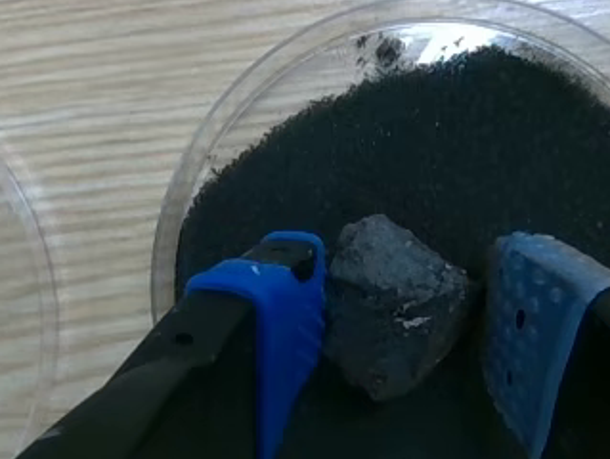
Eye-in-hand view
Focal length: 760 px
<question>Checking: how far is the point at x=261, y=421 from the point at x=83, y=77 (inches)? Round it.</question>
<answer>3 inches</answer>
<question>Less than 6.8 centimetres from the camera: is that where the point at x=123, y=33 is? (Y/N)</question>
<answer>N</answer>
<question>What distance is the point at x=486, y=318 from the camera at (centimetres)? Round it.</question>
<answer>14 centimetres</answer>
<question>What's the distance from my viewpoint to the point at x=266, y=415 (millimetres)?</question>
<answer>122 millimetres</answer>
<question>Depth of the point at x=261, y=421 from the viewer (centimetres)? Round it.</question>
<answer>12 centimetres</answer>
